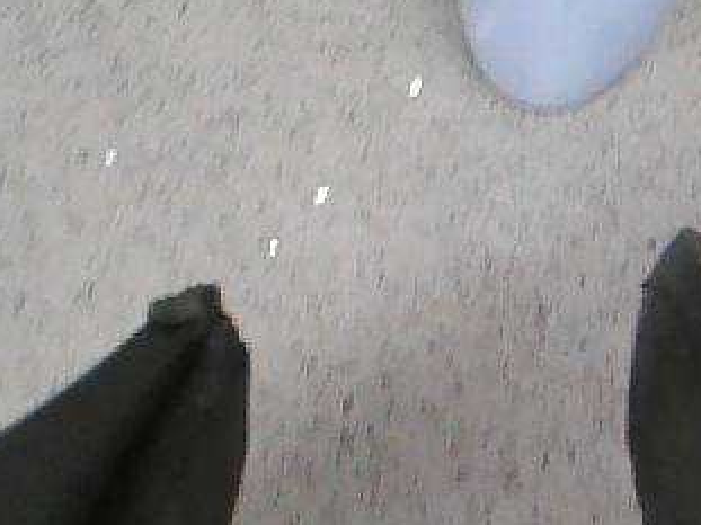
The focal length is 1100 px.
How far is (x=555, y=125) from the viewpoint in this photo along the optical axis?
0.380m

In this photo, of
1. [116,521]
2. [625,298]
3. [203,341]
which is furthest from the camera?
[625,298]

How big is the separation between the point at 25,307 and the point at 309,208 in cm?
9.3

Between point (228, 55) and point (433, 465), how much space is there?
16.1 cm

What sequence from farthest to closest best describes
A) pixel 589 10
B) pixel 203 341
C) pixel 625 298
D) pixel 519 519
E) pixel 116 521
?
1. pixel 625 298
2. pixel 519 519
3. pixel 589 10
4. pixel 203 341
5. pixel 116 521

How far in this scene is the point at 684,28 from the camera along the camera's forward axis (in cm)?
39.2

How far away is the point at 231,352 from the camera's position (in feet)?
0.368

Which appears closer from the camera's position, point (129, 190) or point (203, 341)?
point (203, 341)

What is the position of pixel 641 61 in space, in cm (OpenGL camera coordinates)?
(10.5, 7.2, -38.8)

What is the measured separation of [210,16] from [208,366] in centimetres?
31.6

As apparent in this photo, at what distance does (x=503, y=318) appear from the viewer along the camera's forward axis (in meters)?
0.356

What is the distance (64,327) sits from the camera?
0.363m

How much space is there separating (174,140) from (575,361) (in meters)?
0.154

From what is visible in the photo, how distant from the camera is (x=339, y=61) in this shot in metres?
0.394

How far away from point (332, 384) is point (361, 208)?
60 millimetres

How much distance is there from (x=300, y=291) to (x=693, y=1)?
0.182m

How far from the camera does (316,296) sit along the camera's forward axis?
362 millimetres

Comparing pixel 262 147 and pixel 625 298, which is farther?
pixel 262 147

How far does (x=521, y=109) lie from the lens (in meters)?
0.383

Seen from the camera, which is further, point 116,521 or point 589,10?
point 589,10

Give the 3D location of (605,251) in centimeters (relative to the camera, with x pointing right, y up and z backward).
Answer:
(8.4, 0.3, -36.2)

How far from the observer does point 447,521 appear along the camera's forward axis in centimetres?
33.5

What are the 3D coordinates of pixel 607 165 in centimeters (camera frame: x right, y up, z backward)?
(8.8, 3.3, -37.3)
